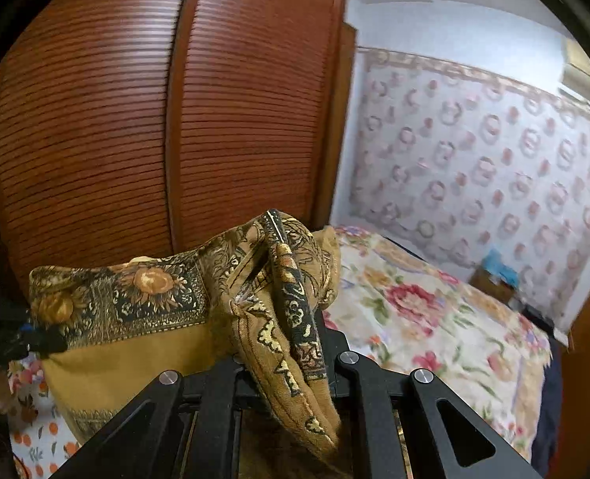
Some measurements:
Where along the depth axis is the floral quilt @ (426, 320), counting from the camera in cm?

72.2 cm

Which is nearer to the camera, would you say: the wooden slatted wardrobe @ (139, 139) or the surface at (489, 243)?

the wooden slatted wardrobe @ (139, 139)

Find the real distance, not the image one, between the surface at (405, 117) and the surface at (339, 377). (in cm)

193.7 cm

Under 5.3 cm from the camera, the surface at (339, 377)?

no

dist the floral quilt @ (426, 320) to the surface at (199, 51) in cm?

114.0 cm

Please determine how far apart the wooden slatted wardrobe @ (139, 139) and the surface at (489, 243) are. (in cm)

194.6 cm

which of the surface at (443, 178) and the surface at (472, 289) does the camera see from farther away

the surface at (443, 178)

